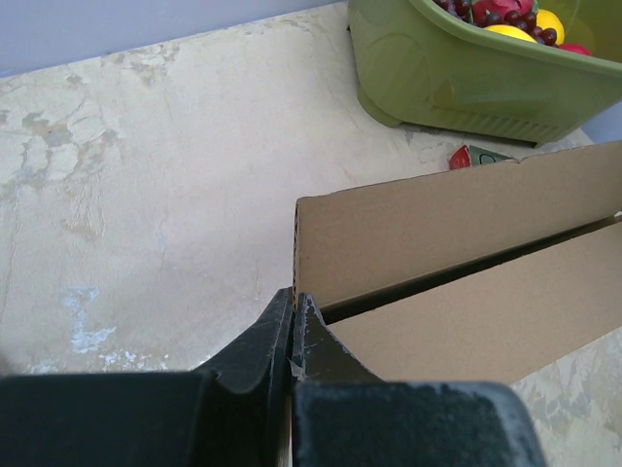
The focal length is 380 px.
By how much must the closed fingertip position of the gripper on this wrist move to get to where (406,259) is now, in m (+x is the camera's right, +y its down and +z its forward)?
(0.053, -0.013, 0.040)

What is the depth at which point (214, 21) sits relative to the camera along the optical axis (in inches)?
18.83

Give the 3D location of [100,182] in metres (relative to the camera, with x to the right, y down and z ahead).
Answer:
(-0.209, -0.052, 0.362)

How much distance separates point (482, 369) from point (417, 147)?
1.210 ft

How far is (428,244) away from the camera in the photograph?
18.9cm

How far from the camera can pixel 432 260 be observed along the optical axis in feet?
0.645

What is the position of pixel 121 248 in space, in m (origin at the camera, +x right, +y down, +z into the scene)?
(-0.178, 0.011, 0.343)

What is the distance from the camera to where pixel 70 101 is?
1.271 feet

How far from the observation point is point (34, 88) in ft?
1.255

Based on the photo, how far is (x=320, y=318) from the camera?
0.111 meters

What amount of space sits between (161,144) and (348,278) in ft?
1.005

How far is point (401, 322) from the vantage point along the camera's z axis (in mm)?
184

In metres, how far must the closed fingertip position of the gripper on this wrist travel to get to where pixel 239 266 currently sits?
0.230

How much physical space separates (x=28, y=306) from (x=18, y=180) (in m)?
0.121

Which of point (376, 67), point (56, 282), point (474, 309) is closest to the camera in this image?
point (474, 309)

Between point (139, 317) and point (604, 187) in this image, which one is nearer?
point (604, 187)

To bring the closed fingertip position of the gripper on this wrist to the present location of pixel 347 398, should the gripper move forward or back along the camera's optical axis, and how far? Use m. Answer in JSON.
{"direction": "back", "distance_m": 0.116}

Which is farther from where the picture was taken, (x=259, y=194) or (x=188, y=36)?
(x=188, y=36)

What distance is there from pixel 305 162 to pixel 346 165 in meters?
0.051

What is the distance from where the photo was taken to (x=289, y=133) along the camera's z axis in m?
0.451

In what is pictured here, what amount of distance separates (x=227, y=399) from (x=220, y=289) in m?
0.324

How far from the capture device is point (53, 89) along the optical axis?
0.388 meters

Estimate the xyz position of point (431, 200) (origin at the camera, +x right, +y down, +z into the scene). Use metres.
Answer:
(0.054, -0.017, 0.178)

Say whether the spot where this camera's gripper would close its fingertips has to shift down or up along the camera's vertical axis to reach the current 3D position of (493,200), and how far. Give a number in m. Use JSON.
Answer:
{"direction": "up", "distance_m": 0.043}

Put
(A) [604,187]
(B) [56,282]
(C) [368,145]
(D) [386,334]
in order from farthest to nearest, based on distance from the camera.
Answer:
(C) [368,145], (B) [56,282], (A) [604,187], (D) [386,334]

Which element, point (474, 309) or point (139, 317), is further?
point (139, 317)

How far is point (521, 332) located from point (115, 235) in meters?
0.332
